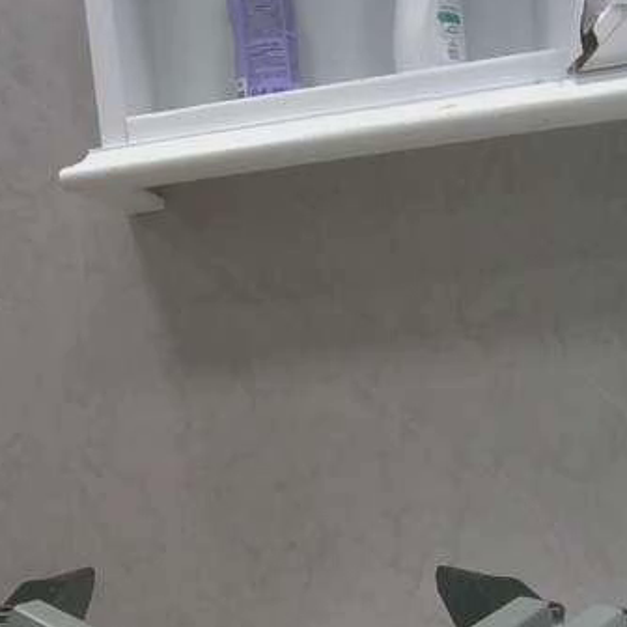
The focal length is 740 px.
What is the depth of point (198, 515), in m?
0.561
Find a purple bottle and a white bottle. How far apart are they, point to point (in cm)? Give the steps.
Purple bottle: pixel (265, 53), depth: about 45.5 cm
White bottle: pixel (431, 21), depth: about 42.5 cm
Difference across the image: about 9.5 cm
Depth difference = 45.5 - 42.5 = 3.0 cm
Distance = sqrt(difference across the image^2 + depth difference^2) = sqrt(9.5^2 + 3.0^2) = 10.0 cm
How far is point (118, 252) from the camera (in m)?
0.538
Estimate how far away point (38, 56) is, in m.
0.527
